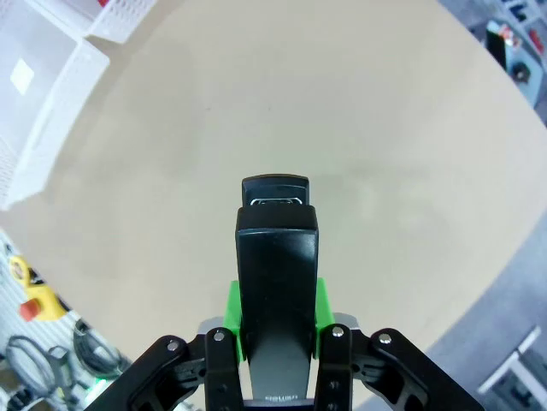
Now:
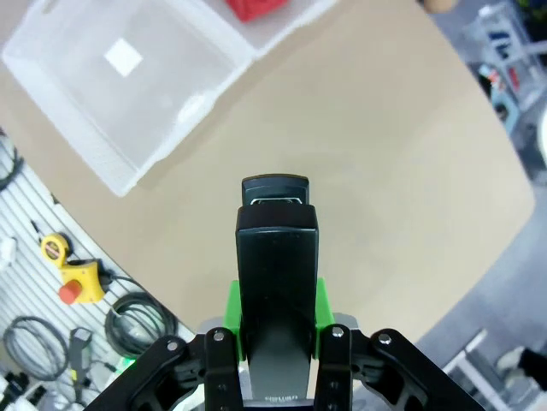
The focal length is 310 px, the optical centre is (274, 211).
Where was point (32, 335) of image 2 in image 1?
[25, 353]
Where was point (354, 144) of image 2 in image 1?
[248, 111]
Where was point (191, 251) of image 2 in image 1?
[95, 265]
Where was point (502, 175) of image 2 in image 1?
[504, 124]
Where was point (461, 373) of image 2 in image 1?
[514, 377]
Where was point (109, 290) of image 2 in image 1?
[71, 308]
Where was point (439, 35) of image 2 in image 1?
out of view
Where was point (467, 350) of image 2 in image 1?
[521, 351]
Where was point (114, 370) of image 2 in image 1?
[89, 388]
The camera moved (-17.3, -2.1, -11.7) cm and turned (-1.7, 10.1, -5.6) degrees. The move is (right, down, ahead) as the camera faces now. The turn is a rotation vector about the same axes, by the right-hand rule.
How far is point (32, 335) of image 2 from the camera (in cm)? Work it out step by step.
Match in image 1: (25, 353)
Lens distortion: too large to triangulate
Estimated depth: about 56.6 cm
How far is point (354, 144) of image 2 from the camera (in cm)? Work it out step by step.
Match in image 1: (248, 111)
Lens distortion: small
With the camera's turn undone = (248, 111) rotated by (1.7, -10.1, 5.6) degrees = (202, 93)
Shift in x = 202 - 354 = -152 px
Pixels from centre = 202 - 274 = -72 px
Depth = (focal length * move right - pixels from centre * move ahead) / shift = (310 * (-17.3) - (-72) * (-11.7)) / (-152) = (-5363 - 842.4) / (-152) = -6205.4 / (-152) = 40.8 cm
